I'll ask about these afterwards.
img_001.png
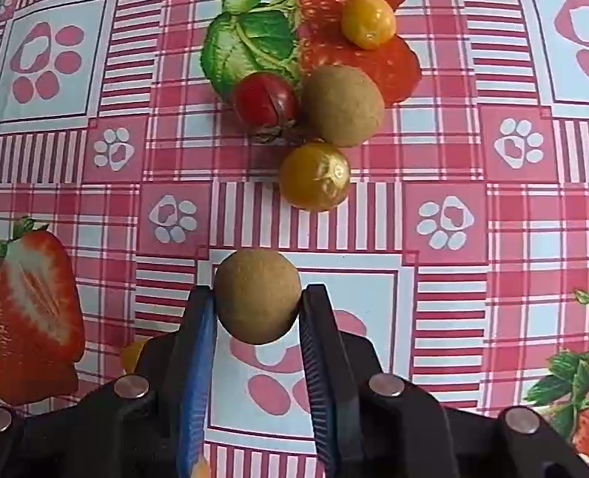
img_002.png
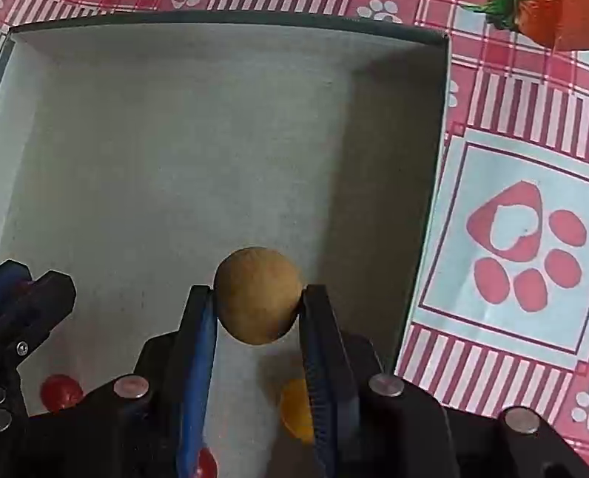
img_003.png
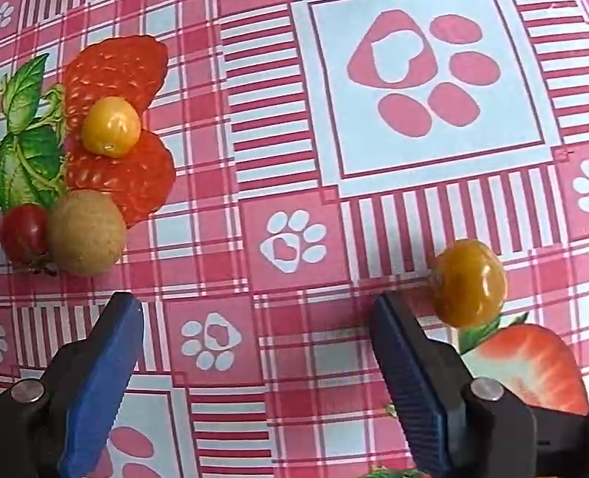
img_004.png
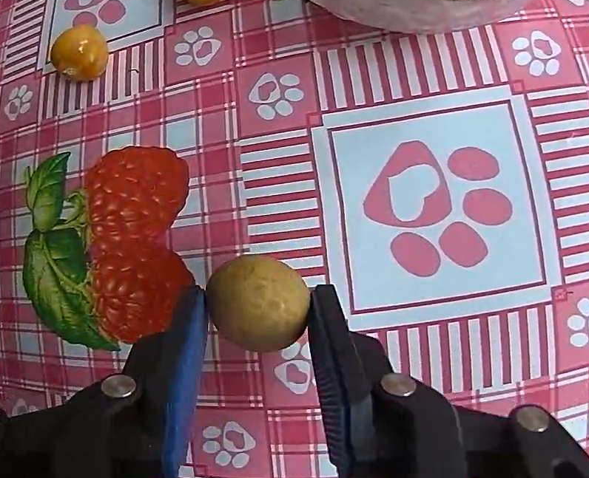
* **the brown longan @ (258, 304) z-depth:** 10.9 cm
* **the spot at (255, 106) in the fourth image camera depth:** 15.6 cm
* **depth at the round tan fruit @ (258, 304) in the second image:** 11.2 cm
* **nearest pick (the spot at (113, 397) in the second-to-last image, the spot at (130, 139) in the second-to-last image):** the spot at (113, 397) in the second-to-last image
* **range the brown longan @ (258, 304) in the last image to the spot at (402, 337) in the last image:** 5.5 cm
